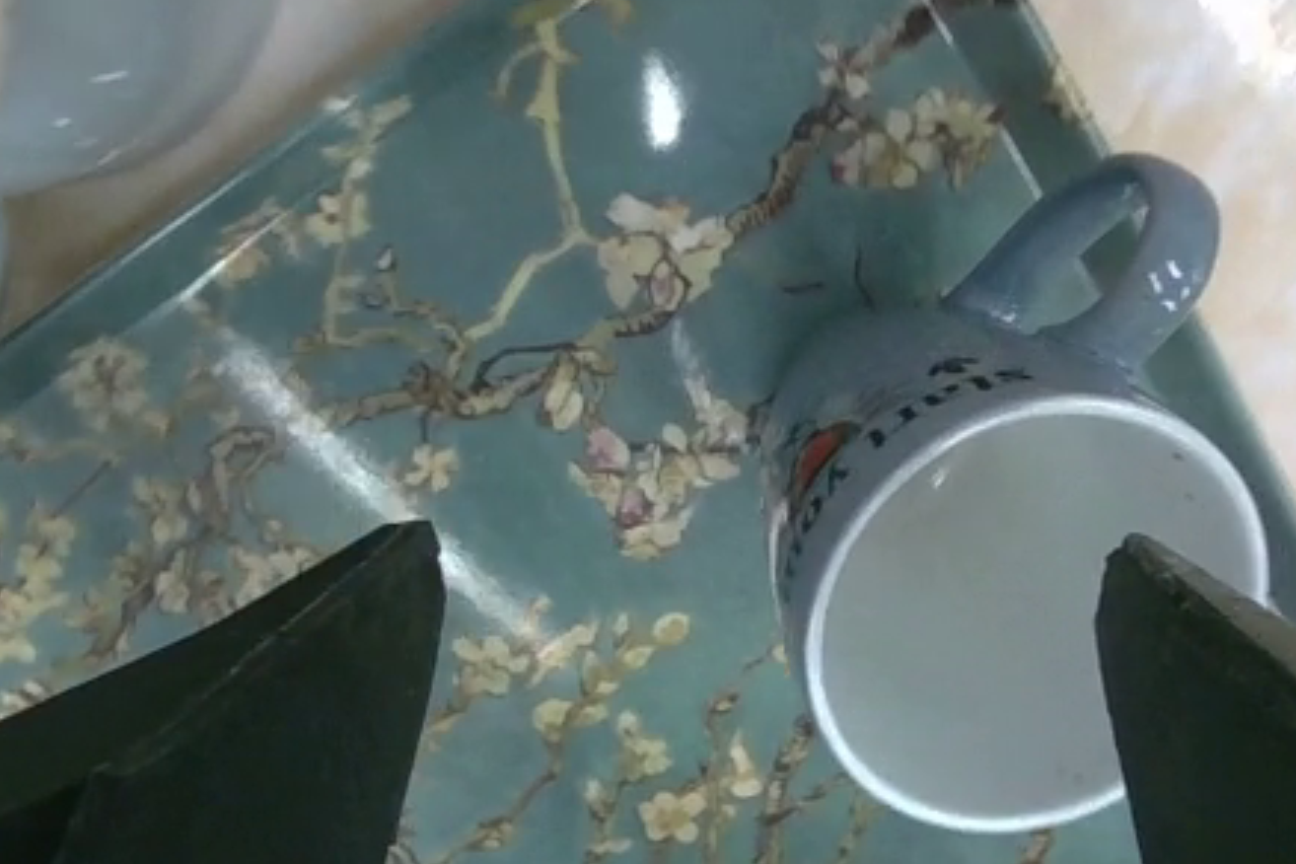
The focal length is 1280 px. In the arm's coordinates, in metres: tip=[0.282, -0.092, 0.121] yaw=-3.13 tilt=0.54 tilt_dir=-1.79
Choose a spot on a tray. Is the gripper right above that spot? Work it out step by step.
Tray: pixel (723, 128)
Spot straight below the gripper: (686, 324)
Error right in the image ≈ 0.007 m
Error up in the image ≈ 0.037 m
Image right, in the arm's axes = (cos(yaw), sin(yaw)) = (cos(-3.13), sin(-3.13)) = (-1.000, -0.012)
Image up, in the arm's axes = (-sin(yaw), cos(yaw)) = (0.012, -1.000)
Move = error right × image right + error up × image up = 0.007 × (-1.000, -0.012) + 0.037 × (0.012, -1.000) = (-0.007, -0.037) m
Target = tip + move = (0.282, -0.092) + (-0.007, -0.037) = (0.275, -0.129) m
Length of the move = √((-0.007)² + (-0.037)²) = 0.038 m
Lined up (within 0.02 m)? 0.038 ≥ 0.02, so no
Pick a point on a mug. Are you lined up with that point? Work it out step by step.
Mug: pixel (942, 696)
Spot straight below the gripper: (686, 324)
Error right in the image ≈ 0.031 m
Error up in the image ≈ -0.035 m
Image right, in the arm's axes = (cos(yaw), sin(yaw)) = (cos(-3.13), sin(-3.13)) = (-1.000, -0.012)
Image up, in the arm's axes = (-sin(yaw), cos(yaw)) = (0.012, -1.000)
Move = error right × image right + error up × image up = 0.031 × (-1.000, -0.012) + (-0.035) × (0.012, -1.000) = (-0.031, 0.035) m
Target = tip + move = (0.282, -0.092) + (-0.031, 0.035) = (0.251, -0.057) m
Length of the move = √((-0.031)² + 0.035²) = 0.047 m
Lined up (within 0.02 m)? 0.047 ≥ 0.02, so no
